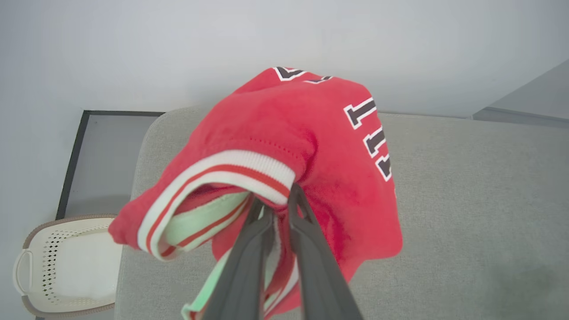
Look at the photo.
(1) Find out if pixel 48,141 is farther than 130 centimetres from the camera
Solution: no
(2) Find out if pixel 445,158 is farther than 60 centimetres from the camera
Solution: no
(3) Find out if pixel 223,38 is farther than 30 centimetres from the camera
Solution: yes
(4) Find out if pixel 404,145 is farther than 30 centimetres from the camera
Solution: yes
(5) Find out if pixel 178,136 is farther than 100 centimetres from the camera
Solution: no
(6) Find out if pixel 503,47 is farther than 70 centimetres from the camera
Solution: no
